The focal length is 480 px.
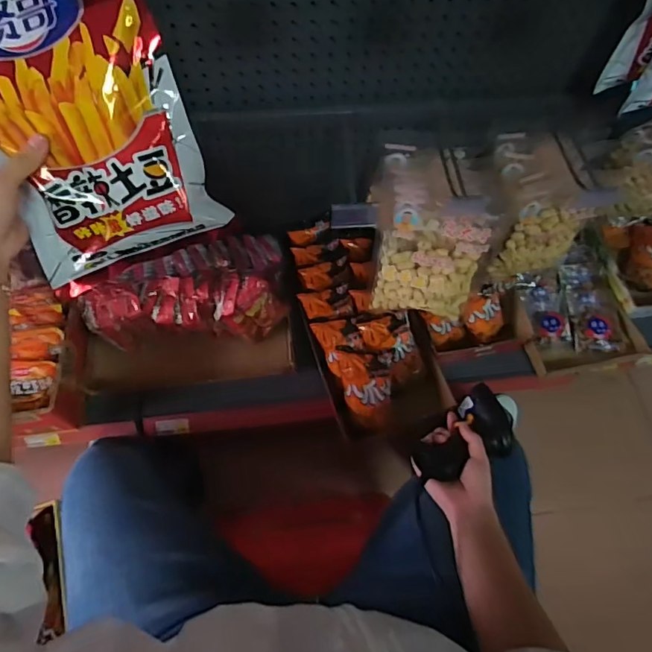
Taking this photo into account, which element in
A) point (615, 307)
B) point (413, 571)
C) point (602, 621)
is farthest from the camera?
point (602, 621)

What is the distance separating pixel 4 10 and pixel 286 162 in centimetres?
50.6

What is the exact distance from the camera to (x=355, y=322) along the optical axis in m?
0.868

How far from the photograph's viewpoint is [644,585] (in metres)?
1.226

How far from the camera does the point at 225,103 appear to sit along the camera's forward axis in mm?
660

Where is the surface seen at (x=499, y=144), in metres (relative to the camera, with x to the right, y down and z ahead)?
(0.273, -0.289, 0.716)

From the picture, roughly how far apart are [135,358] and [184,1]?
64.4 centimetres

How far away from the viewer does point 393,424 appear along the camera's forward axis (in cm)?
87.2

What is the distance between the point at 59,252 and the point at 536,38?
0.637 meters

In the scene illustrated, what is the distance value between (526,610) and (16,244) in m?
0.519

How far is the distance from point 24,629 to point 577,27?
2.618 ft

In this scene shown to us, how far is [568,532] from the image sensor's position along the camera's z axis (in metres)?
1.363

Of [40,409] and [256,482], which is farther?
[256,482]

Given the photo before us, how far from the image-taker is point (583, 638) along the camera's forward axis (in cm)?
138.6

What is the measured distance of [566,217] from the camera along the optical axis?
28.49 inches

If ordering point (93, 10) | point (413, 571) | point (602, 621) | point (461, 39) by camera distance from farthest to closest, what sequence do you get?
point (602, 621) → point (461, 39) → point (413, 571) → point (93, 10)

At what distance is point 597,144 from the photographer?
71.8cm

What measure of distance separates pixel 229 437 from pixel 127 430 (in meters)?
0.214

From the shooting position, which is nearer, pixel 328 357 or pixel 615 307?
pixel 328 357

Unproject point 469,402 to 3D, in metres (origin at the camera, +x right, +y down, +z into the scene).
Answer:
(0.190, 0.095, 0.653)

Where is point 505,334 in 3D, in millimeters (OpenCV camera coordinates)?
(361, 8, 972)

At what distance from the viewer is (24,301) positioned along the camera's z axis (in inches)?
32.12

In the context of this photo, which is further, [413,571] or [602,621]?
[602,621]
